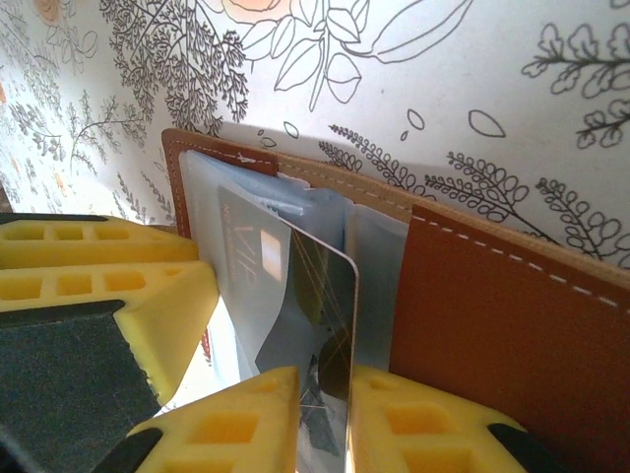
the spot at (226,120) distance from lens - 4.4 inches
sensor-to-spot at (76,190) distance - 9.8 inches
Euclidean the spot at (523,427)–the spot at (76,190) - 10.7 inches
the spot at (130,71) observed depth - 5.6 inches
the spot at (523,427) depth (from camera) - 2.7 inches
sensor-to-spot at (402,310) distance - 3.3 inches
the spot at (393,338)/the spot at (579,398) closer to camera - the spot at (579,398)
dist the spot at (402,310) to the spot at (393,338) - 0.3 inches
